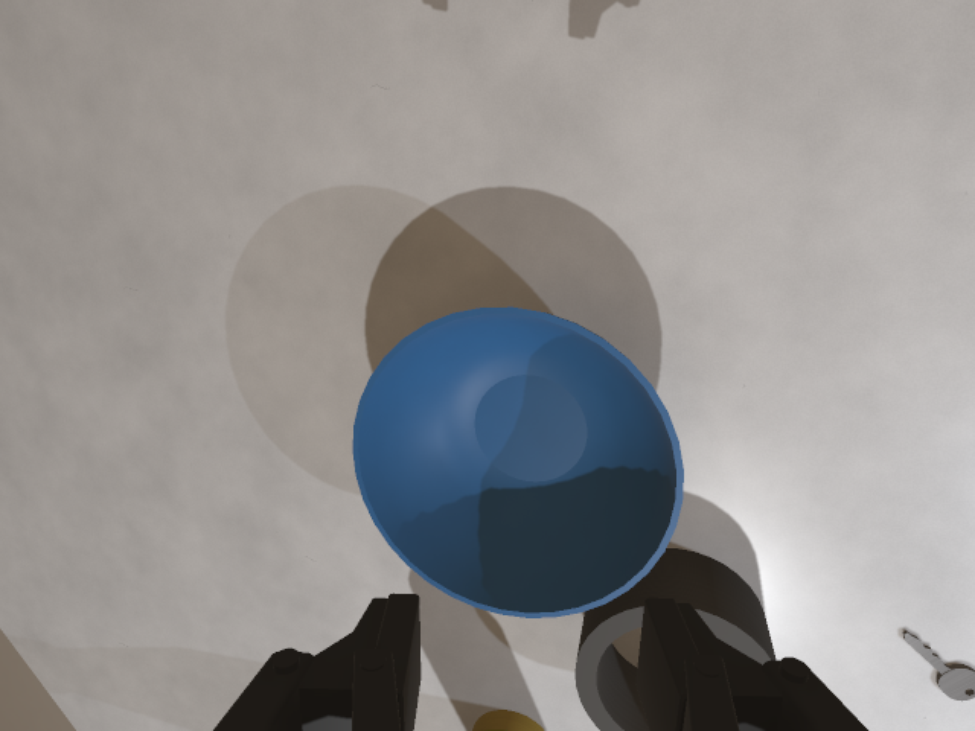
Operator: How big a vertical shift, in the gripper's frame, aims the gripper at the key? Use a full sentence.
Robot: In the gripper frame, the vertical correction needed to align with the key is 143mm down.
Operator: Before grasping the roll of tape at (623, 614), does the gripper need to go left? (Y/N)
Robot: N
Operator: Distance and direction, both horizontal and vertical, from the gripper's aim to point (457, 242)? Use a full sentence.
Robot: Relative to where the gripper currently aims, point (457, 242) lies 25mm to the left and 64mm up.
Operator: Straight-line distance, gripper fingertips to point (265, 338)? Use a full sentence.
Robot: The straight-line distance between the gripper tips and point (265, 338) is 277mm.
Operator: How far above or below the gripper's pointing line is point (494, 107) in the wrist camera image? Use a full sentence.
Robot: For the arm to point straight at point (494, 107), its up/down shift in the gripper's own frame is 128mm up.
Operator: From the tips of the fingers, how far forward along the approach axis is the bowl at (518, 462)? Use a full sentence.
Robot: The bowl lies ahead of the gripper tips, along the gripper axis, by 195mm.
